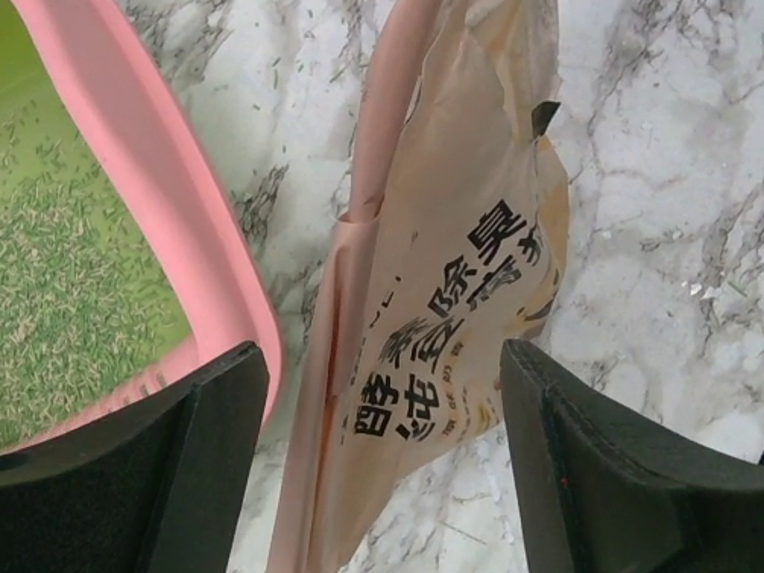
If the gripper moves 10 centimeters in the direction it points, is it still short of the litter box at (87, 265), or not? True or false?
true
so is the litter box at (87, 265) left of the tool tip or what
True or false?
true
